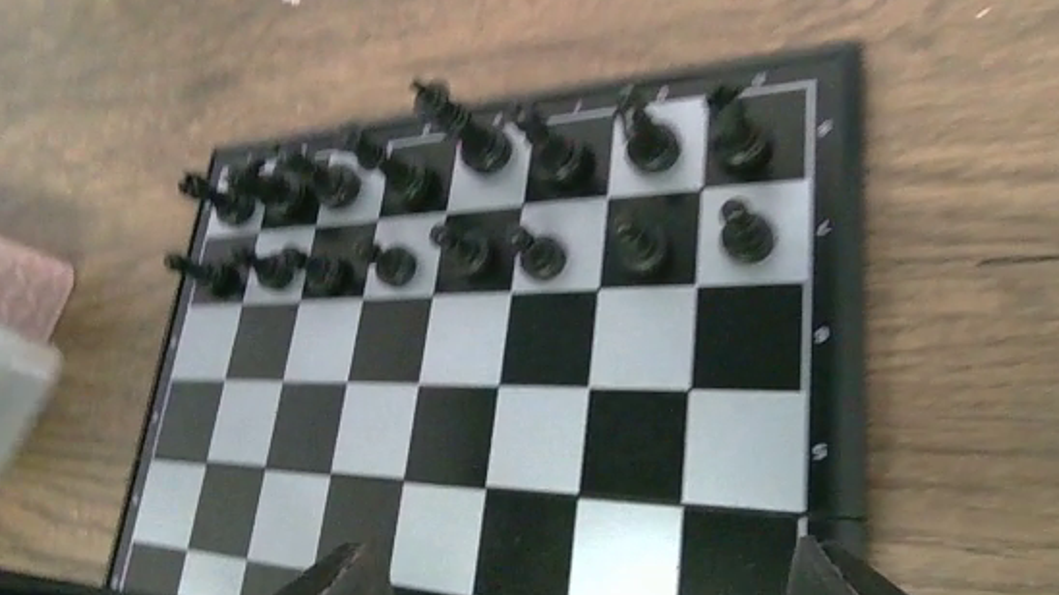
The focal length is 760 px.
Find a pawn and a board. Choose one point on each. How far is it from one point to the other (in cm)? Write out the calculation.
Pawn: at (744, 230), depth ≈ 20.9 cm
Board: at (590, 458), depth ≈ 22.4 cm
Gap in the image plane ≈ 7.9 cm
Depth gap = 22.4 - 20.9 = 1.5 cm
Total distance = √(gap in the image plane² + depth gap²) = √(7.9² + 1.5²) = 8.0 cm
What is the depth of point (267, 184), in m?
0.296
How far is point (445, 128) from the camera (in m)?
0.251
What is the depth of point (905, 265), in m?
0.218
